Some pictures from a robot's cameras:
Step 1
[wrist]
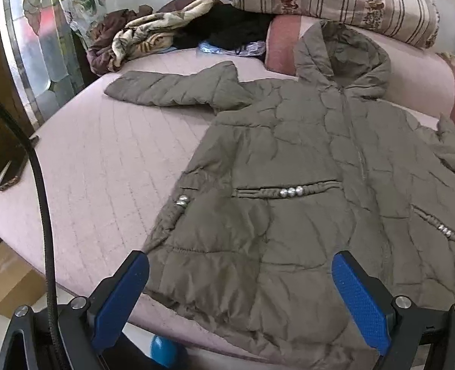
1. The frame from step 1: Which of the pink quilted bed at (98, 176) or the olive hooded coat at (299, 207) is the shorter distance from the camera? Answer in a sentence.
The olive hooded coat is nearer the lens.
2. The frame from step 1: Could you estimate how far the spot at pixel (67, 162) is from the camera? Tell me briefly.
Roughly 14.6 in from the viewpoint.
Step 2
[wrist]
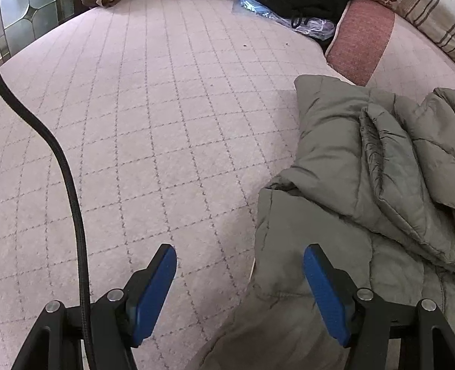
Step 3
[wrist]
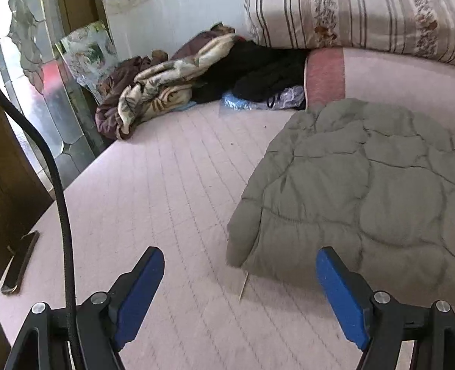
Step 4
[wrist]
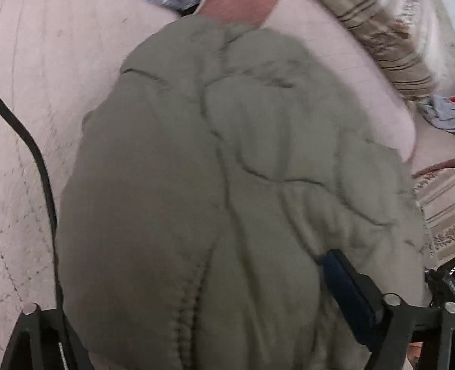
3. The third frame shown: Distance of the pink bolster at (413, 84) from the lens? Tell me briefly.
About 15.5 in.
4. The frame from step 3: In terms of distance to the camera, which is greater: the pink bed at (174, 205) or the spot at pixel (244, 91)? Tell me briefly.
The spot at pixel (244, 91), I'd say.
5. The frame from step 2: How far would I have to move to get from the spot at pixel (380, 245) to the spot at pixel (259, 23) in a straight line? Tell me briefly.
Close to 17.9 in.
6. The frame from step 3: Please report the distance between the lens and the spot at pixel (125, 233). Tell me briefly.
Roughly 14.1 in from the viewpoint.
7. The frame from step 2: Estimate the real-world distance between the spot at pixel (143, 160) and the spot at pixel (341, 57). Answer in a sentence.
I'd say 18.9 in.
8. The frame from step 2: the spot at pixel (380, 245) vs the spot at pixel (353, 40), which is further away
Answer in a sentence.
The spot at pixel (353, 40) is farther.
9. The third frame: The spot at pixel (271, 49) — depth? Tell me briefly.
Roughly 24.0 in from the viewpoint.
